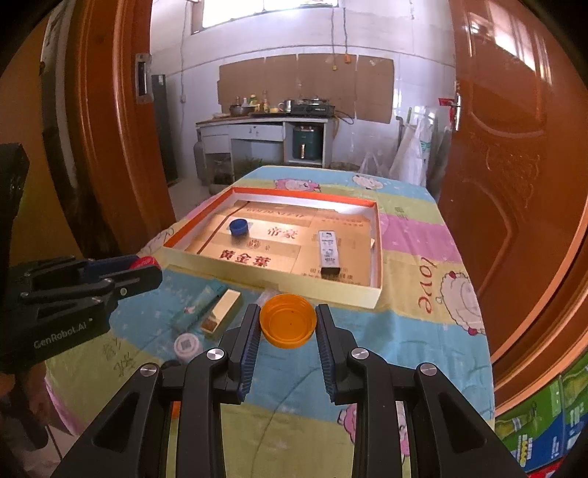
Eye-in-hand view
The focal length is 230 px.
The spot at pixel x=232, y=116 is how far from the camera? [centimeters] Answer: Looks like 170.7 cm.
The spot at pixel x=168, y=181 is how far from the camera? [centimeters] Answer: Looks like 253.9 cm.
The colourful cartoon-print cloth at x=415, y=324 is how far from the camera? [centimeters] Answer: Looks like 22.1 cm.
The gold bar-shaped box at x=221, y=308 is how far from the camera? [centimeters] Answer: Looks like 23.1 cm.
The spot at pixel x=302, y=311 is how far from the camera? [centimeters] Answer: Looks like 11.8 cm.
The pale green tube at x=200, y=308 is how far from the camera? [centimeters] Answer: Looks like 24.0 cm.
